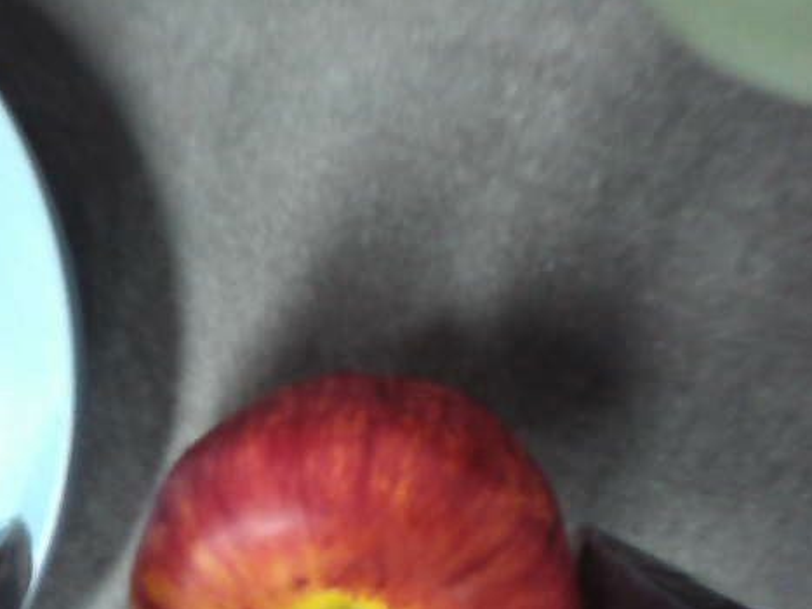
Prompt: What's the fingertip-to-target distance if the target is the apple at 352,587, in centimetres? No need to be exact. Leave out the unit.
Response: 3

